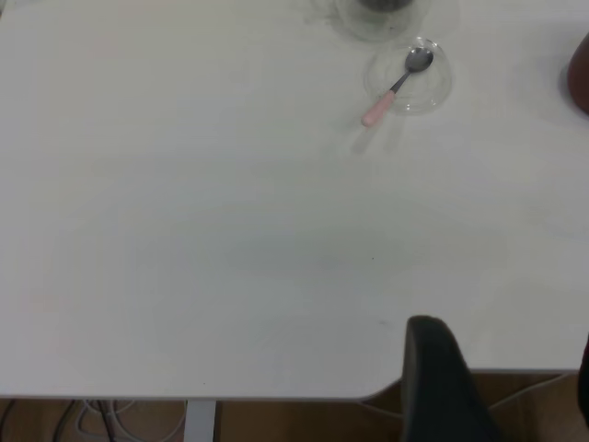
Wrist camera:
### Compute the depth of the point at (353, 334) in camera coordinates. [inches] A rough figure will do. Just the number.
19

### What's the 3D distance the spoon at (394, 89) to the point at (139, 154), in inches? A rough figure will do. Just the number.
10

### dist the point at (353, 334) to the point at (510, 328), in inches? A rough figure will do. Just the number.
5

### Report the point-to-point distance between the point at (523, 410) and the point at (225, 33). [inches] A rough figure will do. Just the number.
40

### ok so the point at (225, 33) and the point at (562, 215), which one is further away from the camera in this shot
point at (225, 33)

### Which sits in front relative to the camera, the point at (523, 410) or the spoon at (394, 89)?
spoon at (394, 89)

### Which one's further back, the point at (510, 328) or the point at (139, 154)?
point at (139, 154)

